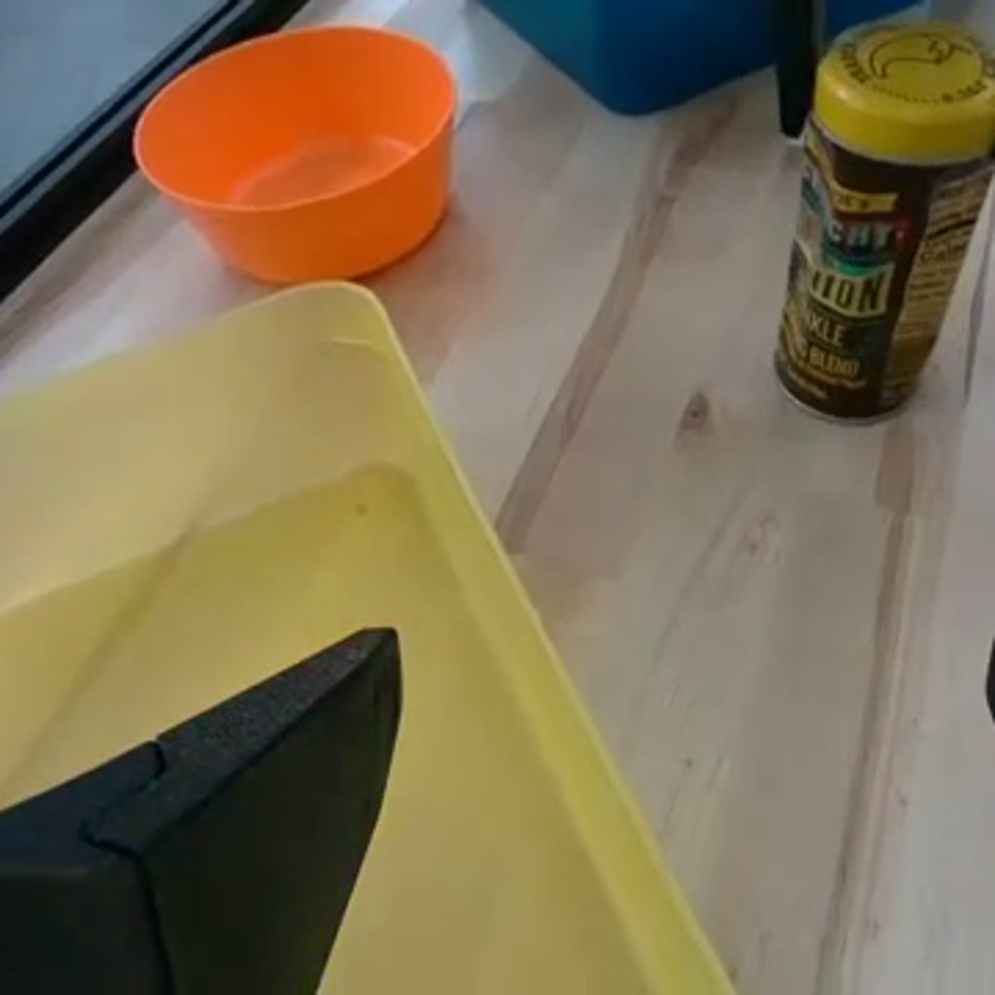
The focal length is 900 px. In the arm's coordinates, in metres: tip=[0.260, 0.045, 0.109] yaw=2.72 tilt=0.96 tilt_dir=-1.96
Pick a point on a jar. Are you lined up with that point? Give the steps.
Jar: pixel (880, 236)
Where the gripper would land if lowered straight down: (691, 892)
Offset right in the picture ~ 0.056 m
Offset up in the picture ~ 0.144 m
Picture right, in the arm's axes = (cos(yaw), sin(yaw)) = (cos(2.72), sin(2.72)) = (-0.912, 0.409)
Picture up, in the arm's axes = (-sin(yaw), cos(yaw)) = (-0.409, -0.912)
Move = offset right * picture right + offset up * picture up = 0.056 * (-0.912, 0.409) + 0.144 * (-0.409, -0.912) = (-0.110, -0.108) m
Target = tip + move = (0.260, 0.045) + (-0.110, -0.108) = (0.150, -0.063) m
Distance to move = sqrt((-0.110)**2 + (-0.108)**2) = 0.154 m
Lined up (within 0.02 m)? 0.154 >= 0.02, so no
